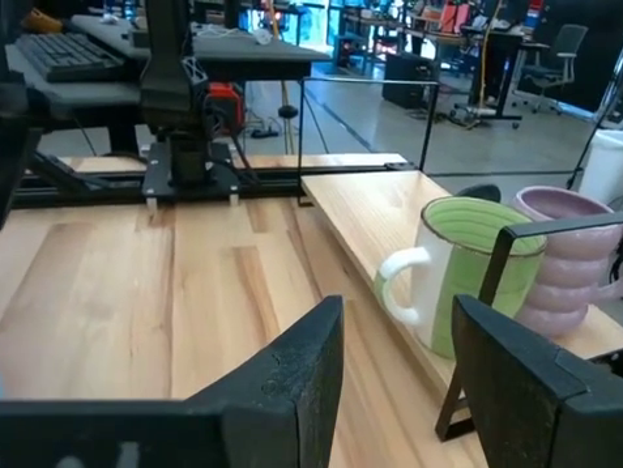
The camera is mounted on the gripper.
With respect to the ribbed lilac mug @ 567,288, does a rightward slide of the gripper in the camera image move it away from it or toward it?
toward it

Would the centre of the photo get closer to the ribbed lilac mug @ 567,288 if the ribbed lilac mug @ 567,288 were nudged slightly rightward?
no

